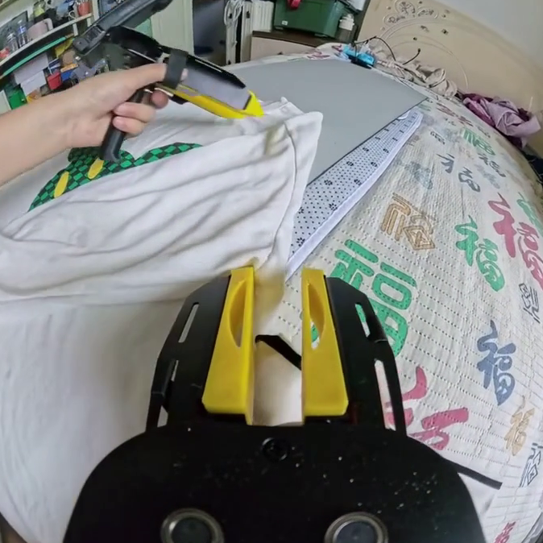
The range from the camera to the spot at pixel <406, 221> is 28 cm.
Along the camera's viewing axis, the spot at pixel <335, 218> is 27 cm out.
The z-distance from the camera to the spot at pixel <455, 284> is 23 cm.
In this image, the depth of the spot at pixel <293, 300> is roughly 21 cm.
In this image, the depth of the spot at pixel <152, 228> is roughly 23 cm.
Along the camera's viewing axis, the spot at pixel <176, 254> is 21 cm out.
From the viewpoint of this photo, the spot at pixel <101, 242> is 22 cm away.
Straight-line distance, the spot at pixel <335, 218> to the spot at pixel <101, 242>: 28 cm.
